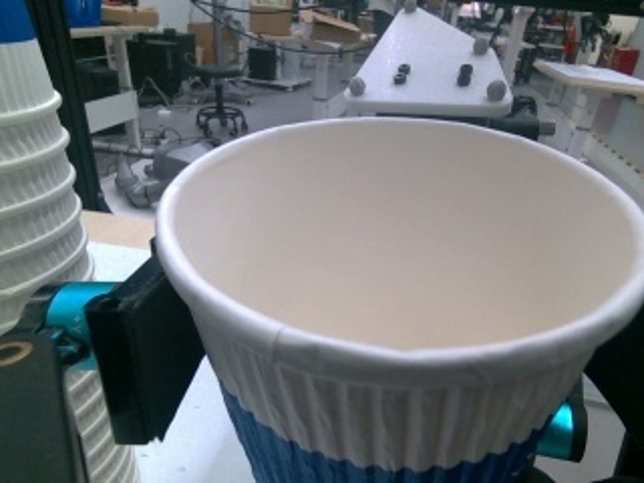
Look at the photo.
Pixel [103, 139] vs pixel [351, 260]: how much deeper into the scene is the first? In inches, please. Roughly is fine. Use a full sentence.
The extra depth of pixel [103, 139] over pixel [351, 260] is 102 inches.

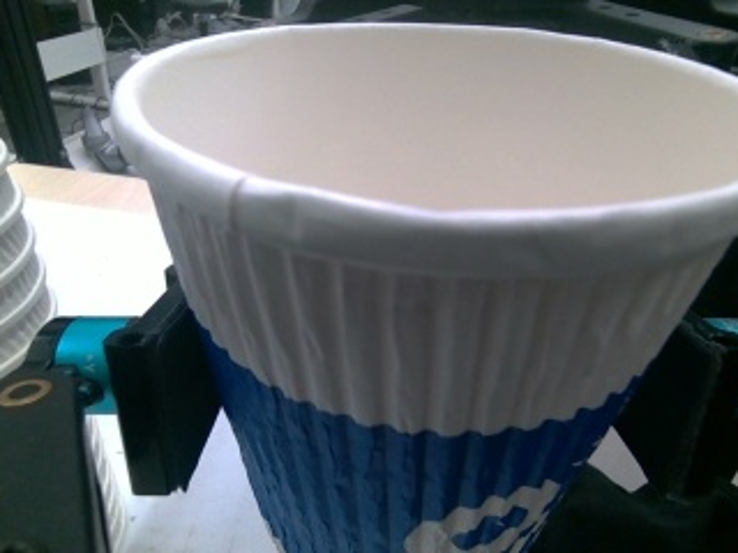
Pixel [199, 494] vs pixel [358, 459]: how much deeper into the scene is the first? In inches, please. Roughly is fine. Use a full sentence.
The extra depth of pixel [199, 494] over pixel [358, 459] is 9 inches.

